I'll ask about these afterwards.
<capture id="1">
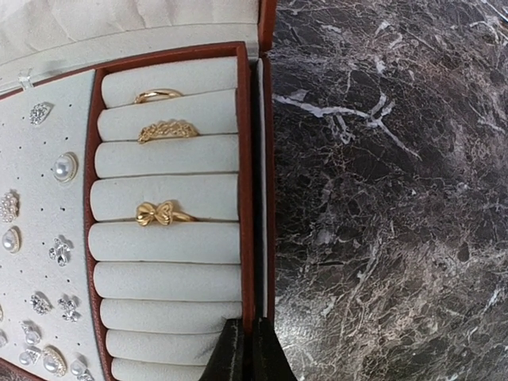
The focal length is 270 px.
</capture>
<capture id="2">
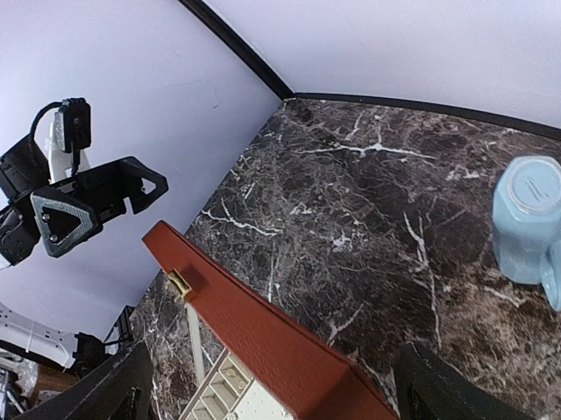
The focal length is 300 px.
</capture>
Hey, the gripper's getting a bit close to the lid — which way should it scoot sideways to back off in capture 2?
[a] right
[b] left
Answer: b
